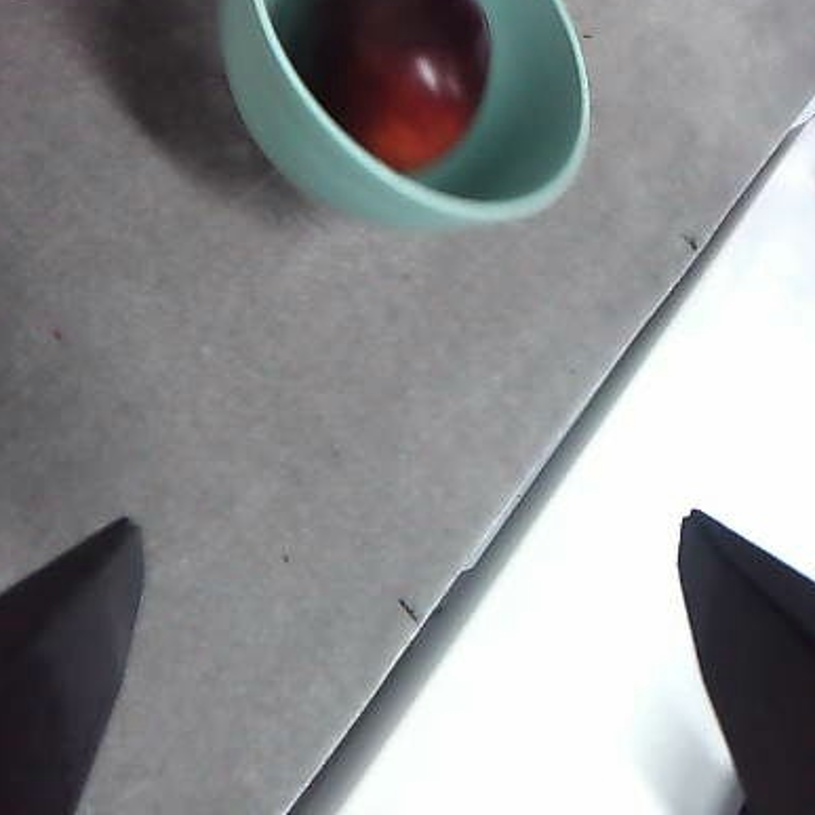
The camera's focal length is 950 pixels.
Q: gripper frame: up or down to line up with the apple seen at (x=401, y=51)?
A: Up.
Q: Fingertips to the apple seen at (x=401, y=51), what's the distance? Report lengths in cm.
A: About 19.2 cm.
